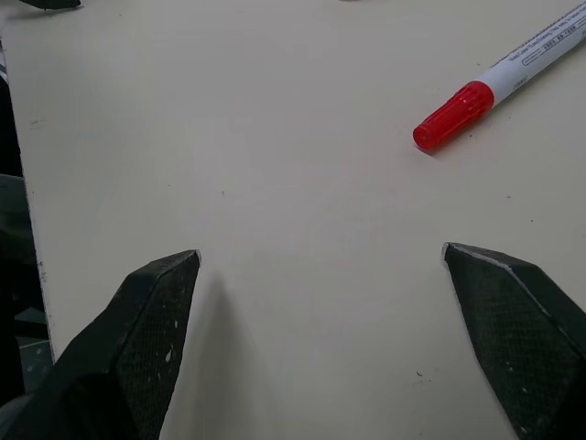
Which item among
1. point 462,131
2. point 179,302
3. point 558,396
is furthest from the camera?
point 462,131

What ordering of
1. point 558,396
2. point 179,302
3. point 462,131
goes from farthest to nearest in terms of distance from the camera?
point 462,131, point 179,302, point 558,396

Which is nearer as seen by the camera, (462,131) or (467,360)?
(467,360)

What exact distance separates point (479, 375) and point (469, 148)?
0.267 ft

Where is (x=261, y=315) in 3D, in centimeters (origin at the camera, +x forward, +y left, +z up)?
(10.6, 0.8, -2.8)

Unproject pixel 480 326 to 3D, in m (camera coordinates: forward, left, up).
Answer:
(0.082, -0.044, -0.025)

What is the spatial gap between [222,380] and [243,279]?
0.030 meters

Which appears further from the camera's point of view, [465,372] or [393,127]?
[393,127]

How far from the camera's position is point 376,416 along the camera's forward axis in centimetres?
8.6

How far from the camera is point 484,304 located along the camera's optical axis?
8.1 centimetres

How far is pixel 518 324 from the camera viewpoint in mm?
68

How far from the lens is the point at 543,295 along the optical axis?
65 mm

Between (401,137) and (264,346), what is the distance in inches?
3.66

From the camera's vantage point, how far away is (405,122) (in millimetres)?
143

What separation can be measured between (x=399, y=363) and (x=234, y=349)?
44mm

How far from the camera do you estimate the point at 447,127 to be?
5.06 inches

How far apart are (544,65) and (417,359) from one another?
0.125 metres

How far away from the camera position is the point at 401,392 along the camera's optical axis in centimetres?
8.8

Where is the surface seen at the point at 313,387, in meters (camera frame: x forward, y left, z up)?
(0.093, -0.007, -0.043)

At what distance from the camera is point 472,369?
8.8 centimetres

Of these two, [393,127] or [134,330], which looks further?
[393,127]

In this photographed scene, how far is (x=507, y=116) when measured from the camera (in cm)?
13.8

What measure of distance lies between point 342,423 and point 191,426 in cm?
3.8
